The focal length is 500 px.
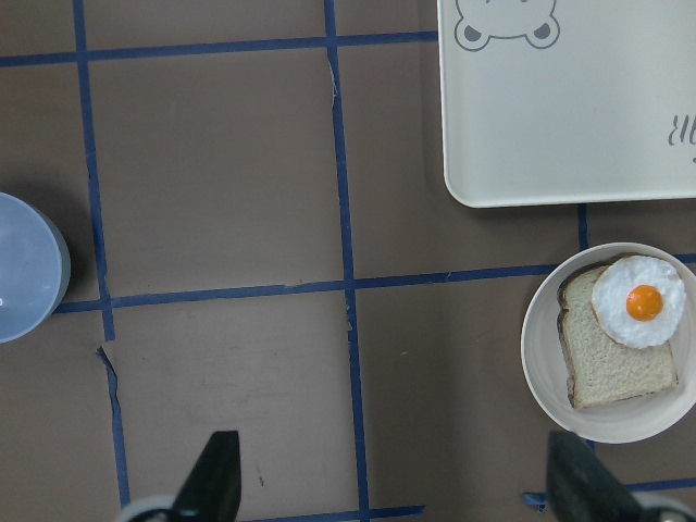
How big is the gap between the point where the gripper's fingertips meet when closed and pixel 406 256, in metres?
0.354

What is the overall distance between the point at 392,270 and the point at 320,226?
0.275 ft

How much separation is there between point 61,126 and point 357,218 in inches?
11.76

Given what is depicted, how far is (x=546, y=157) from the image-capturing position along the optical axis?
50.5cm

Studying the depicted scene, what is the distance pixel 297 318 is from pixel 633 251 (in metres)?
0.339

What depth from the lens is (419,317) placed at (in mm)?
510

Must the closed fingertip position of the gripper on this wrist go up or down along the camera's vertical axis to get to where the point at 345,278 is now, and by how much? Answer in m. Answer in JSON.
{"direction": "up", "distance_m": 0.042}

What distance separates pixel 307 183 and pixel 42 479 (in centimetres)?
39.7

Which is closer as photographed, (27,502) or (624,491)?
(624,491)

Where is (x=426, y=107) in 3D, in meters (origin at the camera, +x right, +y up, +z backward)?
(0.075, 0.154, -0.499)

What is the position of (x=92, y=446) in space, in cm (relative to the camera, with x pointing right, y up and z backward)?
(-25.8, -18.3, -50.3)

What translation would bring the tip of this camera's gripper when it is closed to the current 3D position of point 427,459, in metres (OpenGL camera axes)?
(0.067, -0.144, -0.358)

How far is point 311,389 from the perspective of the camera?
20.05 inches

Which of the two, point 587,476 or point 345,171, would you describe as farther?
point 345,171

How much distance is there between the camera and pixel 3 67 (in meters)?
0.480

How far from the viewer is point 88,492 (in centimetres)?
50.5

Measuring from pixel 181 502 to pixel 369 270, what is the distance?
40.1 centimetres

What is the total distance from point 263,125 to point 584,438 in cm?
45.8

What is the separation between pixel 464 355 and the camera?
0.514 meters

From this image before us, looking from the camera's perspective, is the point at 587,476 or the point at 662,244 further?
the point at 662,244

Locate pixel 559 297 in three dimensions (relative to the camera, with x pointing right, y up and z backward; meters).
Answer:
(0.207, -0.034, -0.502)

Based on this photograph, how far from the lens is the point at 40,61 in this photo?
48.1cm

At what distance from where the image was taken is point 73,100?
48.5cm

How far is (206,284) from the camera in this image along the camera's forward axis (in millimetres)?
499

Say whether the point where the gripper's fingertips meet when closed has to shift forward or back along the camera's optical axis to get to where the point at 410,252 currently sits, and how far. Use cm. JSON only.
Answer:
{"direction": "forward", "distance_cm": 34.6}
